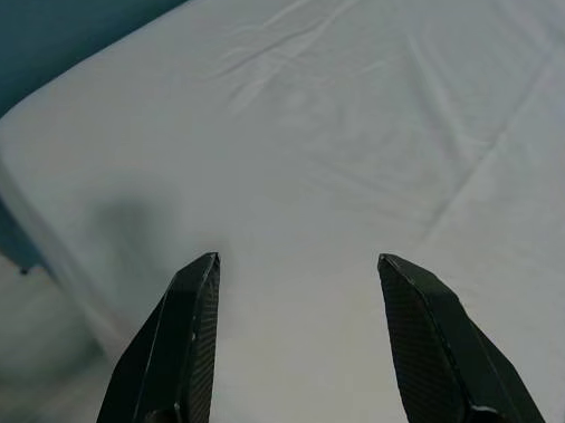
Can you tell how far point (x=27, y=391) is from the camera?
811 millimetres.
So how far away from us is point (x=303, y=372) in this picture?
337 millimetres.
Relative to point (x=518, y=384), how far back does point (x=417, y=184) sit?
369 millimetres.
